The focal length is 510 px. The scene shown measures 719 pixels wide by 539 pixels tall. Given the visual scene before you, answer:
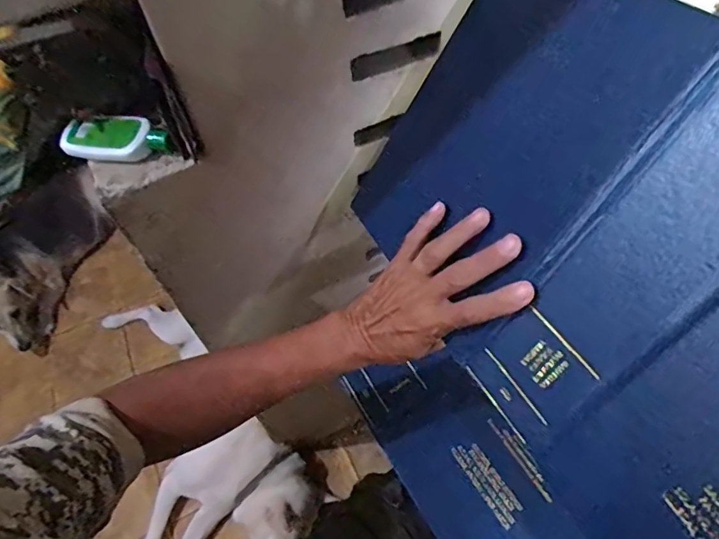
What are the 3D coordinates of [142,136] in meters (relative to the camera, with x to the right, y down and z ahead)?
(-0.194, -0.119, 0.458)

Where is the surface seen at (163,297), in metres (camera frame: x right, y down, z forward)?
(-0.595, 0.084, 1.552)

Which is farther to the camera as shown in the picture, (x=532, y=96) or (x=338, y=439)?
(x=338, y=439)

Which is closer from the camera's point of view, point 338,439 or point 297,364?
point 297,364

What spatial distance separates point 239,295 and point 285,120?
248 millimetres

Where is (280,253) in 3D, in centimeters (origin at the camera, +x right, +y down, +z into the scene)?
(-9.5, -2.0, 61.4)

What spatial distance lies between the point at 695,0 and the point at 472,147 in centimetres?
38.3

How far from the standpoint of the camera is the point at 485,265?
0.384 metres

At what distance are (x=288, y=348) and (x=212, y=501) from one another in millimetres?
785

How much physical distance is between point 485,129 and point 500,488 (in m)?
0.362

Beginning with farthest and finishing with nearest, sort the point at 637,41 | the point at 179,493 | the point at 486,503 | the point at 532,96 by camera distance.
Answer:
the point at 179,493 → the point at 486,503 → the point at 532,96 → the point at 637,41

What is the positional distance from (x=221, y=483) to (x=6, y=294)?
0.768 meters

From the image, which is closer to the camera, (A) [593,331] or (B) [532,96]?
(A) [593,331]

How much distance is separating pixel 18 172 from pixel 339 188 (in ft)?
4.658

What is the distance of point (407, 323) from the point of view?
1.386 feet

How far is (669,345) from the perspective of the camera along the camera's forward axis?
30.2 centimetres

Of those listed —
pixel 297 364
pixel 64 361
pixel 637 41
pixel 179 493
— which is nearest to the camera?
pixel 637 41

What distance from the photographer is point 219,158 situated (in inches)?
18.68

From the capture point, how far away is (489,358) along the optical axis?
15.77 inches

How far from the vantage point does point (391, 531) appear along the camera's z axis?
57.2cm

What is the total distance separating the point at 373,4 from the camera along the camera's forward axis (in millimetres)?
428

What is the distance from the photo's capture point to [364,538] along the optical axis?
57.9 cm

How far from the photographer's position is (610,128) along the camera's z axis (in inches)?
13.38
